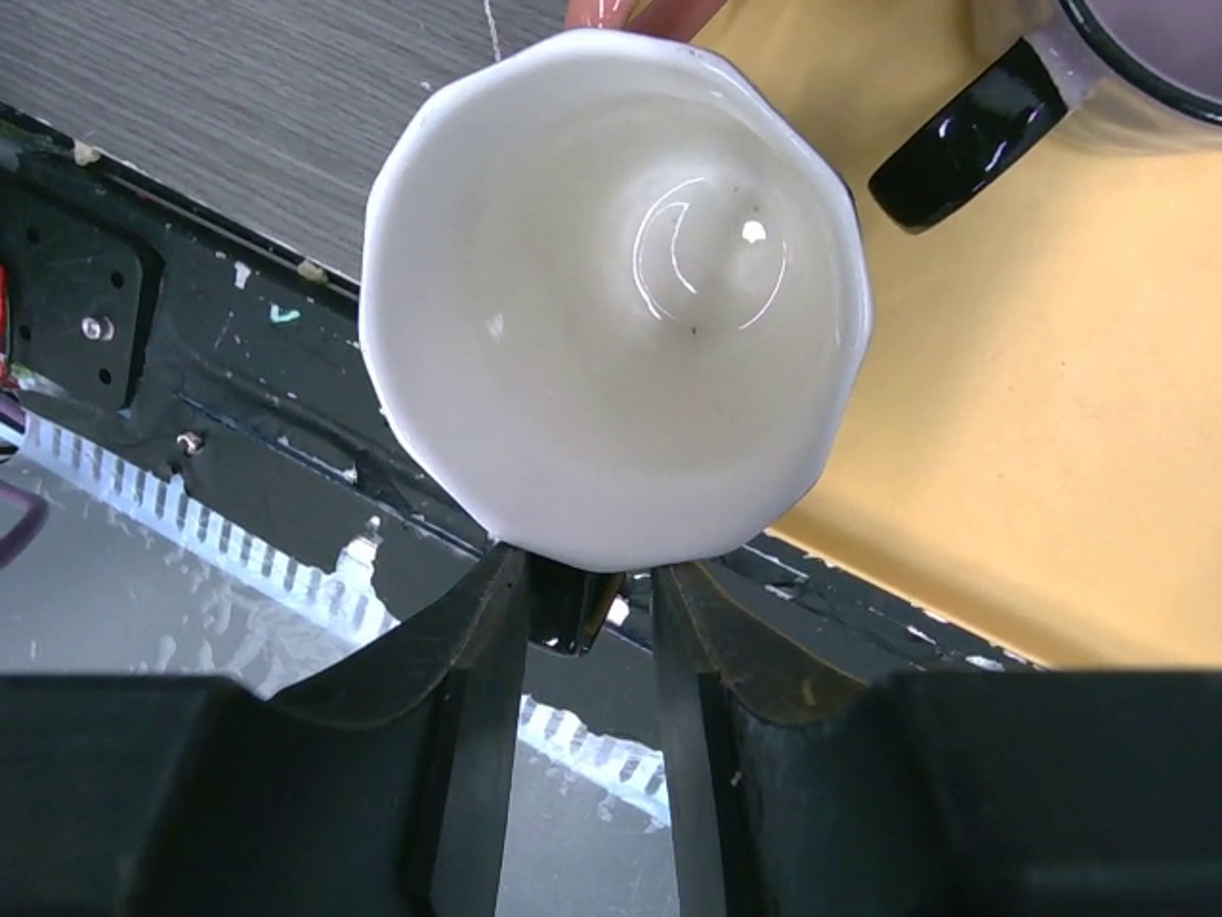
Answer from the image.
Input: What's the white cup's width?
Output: 79 mm wide.
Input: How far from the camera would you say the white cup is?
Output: Close to 138 mm.
